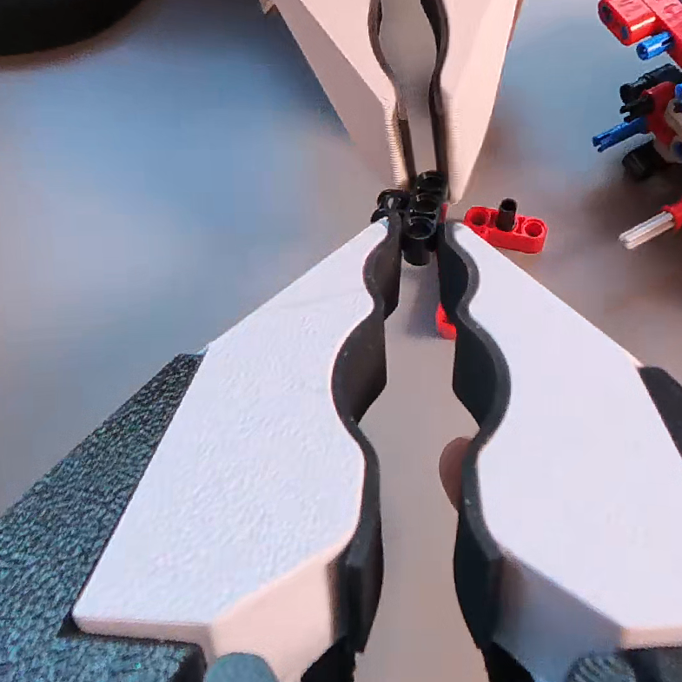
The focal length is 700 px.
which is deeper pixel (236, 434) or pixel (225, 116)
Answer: Pixel (225, 116).
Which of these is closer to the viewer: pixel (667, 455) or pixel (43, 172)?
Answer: Pixel (667, 455).
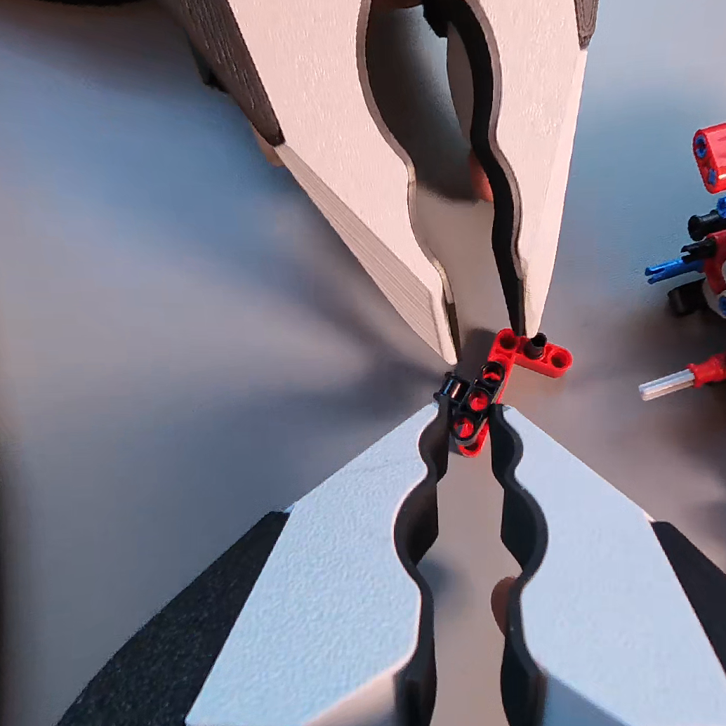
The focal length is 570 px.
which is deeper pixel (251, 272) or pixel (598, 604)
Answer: Pixel (251, 272).
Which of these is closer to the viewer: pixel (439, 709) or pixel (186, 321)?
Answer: Pixel (439, 709).
